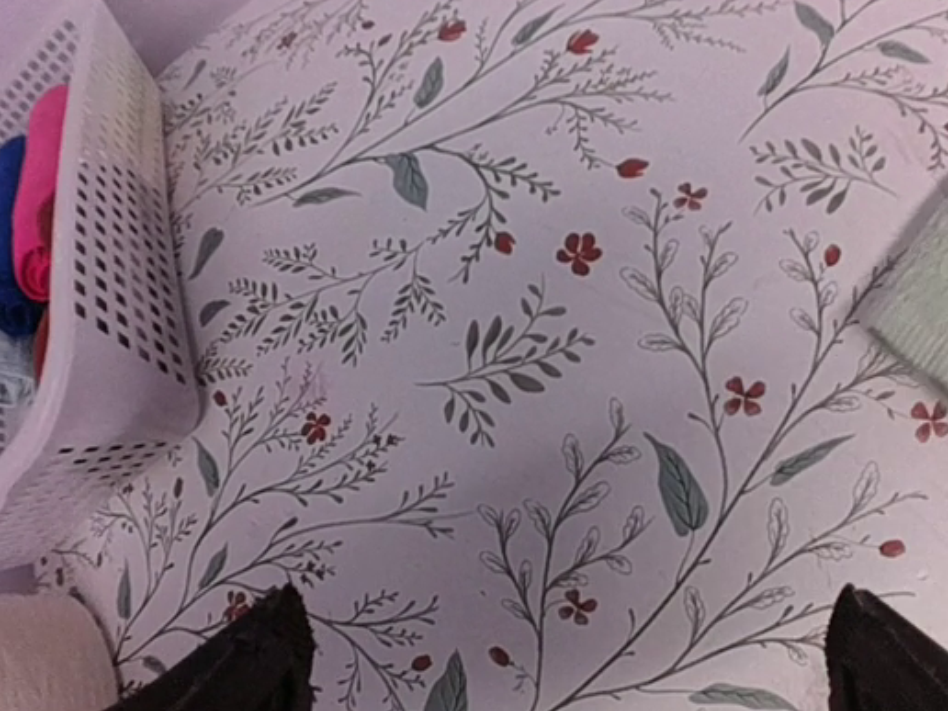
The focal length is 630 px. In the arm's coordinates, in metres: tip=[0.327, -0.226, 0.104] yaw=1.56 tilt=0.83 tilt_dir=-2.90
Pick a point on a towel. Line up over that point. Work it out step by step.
Towel: at (45, 133)
Spot straight below the gripper: (656, 586)
Error right in the image ≈ -0.350 m
Error up in the image ≈ 0.226 m
Image right, in the arm's axes = (cos(yaw), sin(yaw)) = (cos(1.56), sin(1.56)) = (0.011, 1.000)
Image up, in the arm's axes = (-sin(yaw), cos(yaw)) = (-1.000, 0.011)
Move = error right · image right + error up · image up = -0.350 · (0.011, 1.000) + 0.226 · (-1.000, 0.011) = (-0.230, -0.348) m
Target = tip + move = (0.327, -0.226) + (-0.230, -0.348) = (0.097, -0.574) m
Distance to move = √((-0.230)² + (-0.348)²) = 0.417 m
Already lined up (within 0.02 m)? 0.417 ≥ 0.02, so no
